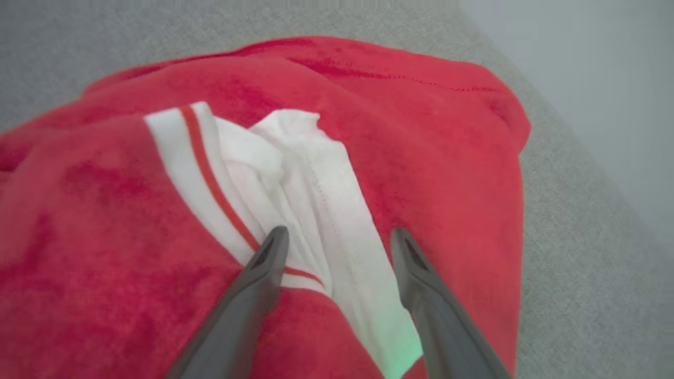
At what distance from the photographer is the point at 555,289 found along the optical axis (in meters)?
0.130

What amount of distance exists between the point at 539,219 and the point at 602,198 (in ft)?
0.178

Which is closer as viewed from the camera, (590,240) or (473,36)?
(590,240)

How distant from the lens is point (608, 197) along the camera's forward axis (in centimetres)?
15.4

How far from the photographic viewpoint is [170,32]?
0.493 feet

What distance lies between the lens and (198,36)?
0.503ft

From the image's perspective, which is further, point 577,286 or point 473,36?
point 473,36

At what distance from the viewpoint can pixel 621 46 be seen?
25.1cm

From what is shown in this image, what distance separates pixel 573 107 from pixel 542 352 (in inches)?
6.57

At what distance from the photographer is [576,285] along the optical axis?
0.434ft

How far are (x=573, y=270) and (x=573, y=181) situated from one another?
0.056 meters

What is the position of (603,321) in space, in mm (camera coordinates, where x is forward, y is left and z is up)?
(128, -139, -58)

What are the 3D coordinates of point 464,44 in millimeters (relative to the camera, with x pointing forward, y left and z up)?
(180, -90, 117)

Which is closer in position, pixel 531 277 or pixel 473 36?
pixel 531 277

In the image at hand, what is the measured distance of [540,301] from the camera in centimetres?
12.7

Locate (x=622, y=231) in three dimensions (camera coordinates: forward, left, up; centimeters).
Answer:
(14.7, -17.0, -1.4)

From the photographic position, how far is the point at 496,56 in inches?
7.13

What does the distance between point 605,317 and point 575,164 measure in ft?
0.298

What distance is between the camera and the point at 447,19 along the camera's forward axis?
0.187m

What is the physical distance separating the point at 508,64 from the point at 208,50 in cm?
20.0

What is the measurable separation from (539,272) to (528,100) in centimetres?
11.6
